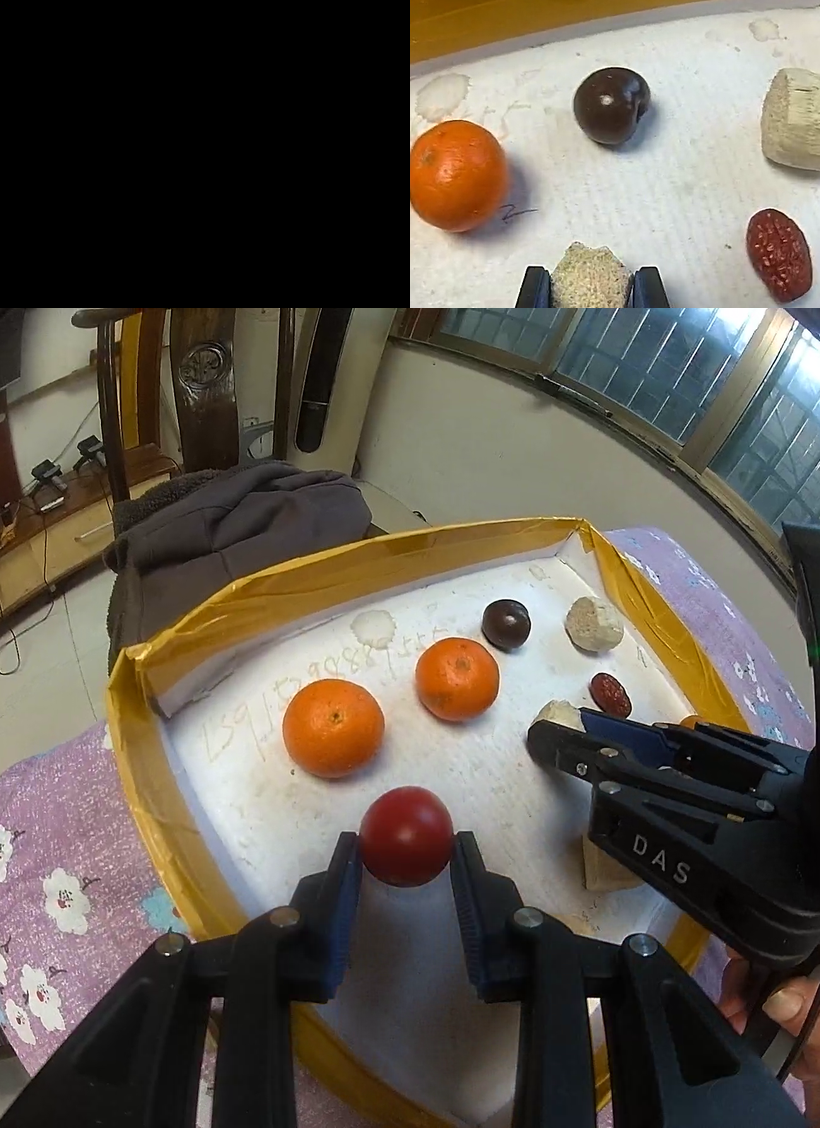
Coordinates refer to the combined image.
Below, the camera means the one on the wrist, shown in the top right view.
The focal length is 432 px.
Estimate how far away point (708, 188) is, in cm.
14.6
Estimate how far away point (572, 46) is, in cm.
17.6
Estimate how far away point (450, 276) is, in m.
0.135
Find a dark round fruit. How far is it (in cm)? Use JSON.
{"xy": [613, 106], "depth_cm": 14.1}
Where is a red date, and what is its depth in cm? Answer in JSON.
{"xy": [780, 255], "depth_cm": 12.0}
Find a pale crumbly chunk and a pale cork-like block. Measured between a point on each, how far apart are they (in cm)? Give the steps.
Pale crumbly chunk: pixel (592, 290), depth ≈ 11.4 cm
Pale cork-like block: pixel (809, 120), depth ≈ 12.5 cm
Offset in the image plane ≈ 8.5 cm
Depth offset = 12.5 − 11.4 = 1.1 cm
Total distance = √(offset in the image plane² + depth offset²) = √(8.5² + 1.1²) = 8.6 cm
